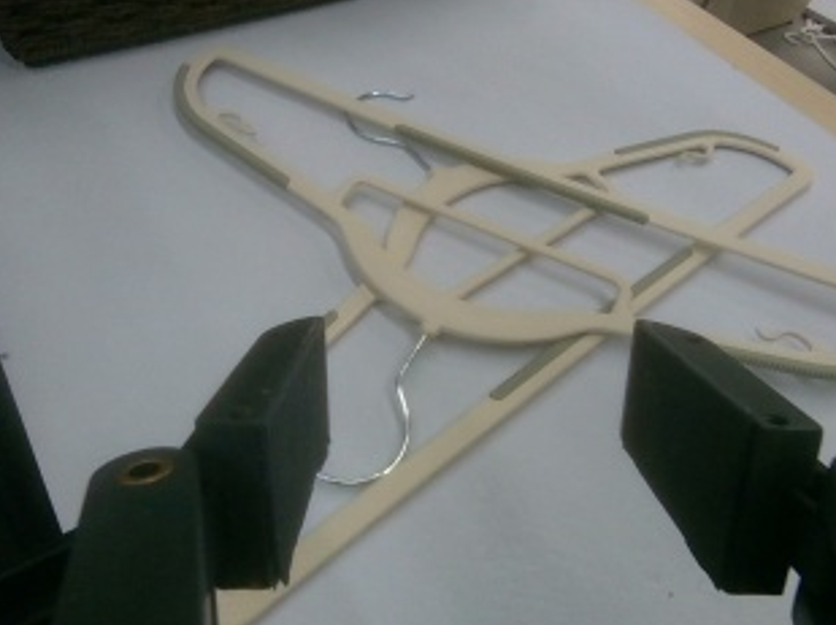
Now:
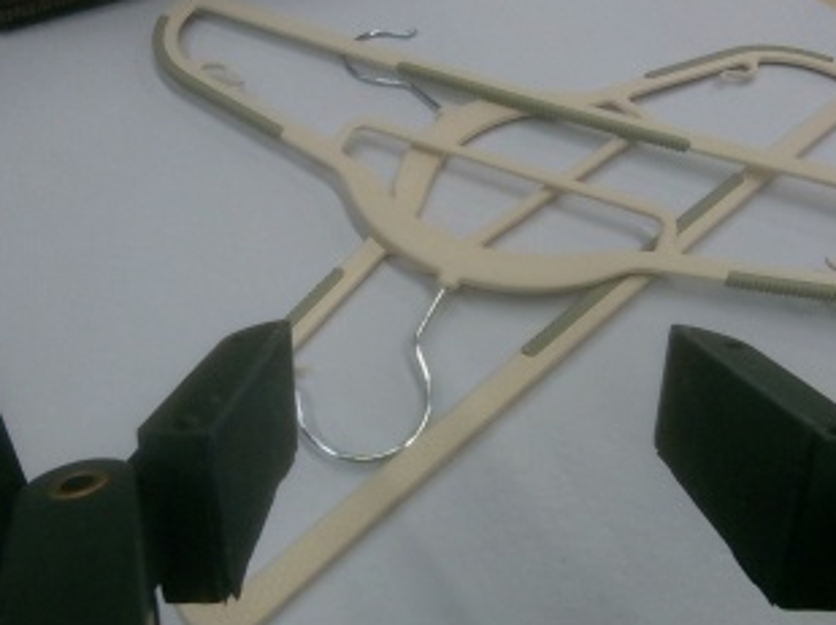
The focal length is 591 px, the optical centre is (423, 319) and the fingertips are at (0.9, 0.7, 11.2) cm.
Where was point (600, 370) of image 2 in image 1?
[557, 415]
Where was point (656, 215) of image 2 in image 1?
[614, 280]
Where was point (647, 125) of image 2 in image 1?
[612, 198]
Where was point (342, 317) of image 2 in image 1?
[334, 356]
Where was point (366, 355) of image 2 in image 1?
[354, 391]
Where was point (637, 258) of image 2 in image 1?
[594, 318]
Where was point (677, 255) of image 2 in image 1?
[630, 318]
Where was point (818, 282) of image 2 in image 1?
[748, 349]
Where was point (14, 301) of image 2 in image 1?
[39, 322]
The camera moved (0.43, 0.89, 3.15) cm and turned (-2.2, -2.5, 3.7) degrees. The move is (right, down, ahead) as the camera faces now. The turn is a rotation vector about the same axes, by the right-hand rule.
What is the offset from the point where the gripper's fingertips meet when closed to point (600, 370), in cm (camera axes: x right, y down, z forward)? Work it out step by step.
In image 1: (557, 415)
Lens distortion: small, but the shift is too small to rely on once the turn is undone
Estimated depth ≈ 22.0 cm
Right of the camera = (x - centre x) · depth / focal length = (600 - 423) · 22.0 / 591 = 6.6 cm
Down from the camera = (y - centre y) · depth / focal length = (370 - 319) · 22.0 / 591 = 1.9 cm
From the fingertips = (right, down, depth) - fingertips = (6.6, 1.9, 22.0) - (0.9, 0.7, 11.2) = (5.7, 1.2, 10.8) cm
Between the fingers? no
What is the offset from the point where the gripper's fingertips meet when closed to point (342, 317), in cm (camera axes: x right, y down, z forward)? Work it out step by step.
In image 1: (334, 356)
Lens distortion: small
Without the rotation = (334, 356) rotated by (2.2, 2.5, -3.7) degrees = (362, 338)
Parallax in y = 338 - 317 = 21 px
Pixels from centre = 338 - 319 = 19 px
Depth = (focal length · move down - pixels from centre · move ahead) / parallax = (591 · 0.89 - 19 · 3.15) / 21 = (525.99 - 59.85) / 21 = 466.14 / 21 = 22.2 cm
Right of the camera = (x - centre x) · depth / focal length = (342 - 423) · 22.2 / 591 = -3.0 cm
Down from the camera = (y - centre y) · depth / focal length = (317 - 319) · 22.2 / 591 = -0.1 cm
From the fingertips = (right, down, depth) - fingertips = (-3.0, -0.1, 22.2) - (0.9, 0.7, 11.2) = (-3.9, -0.8, 11.0) cm
Between the fingers? no
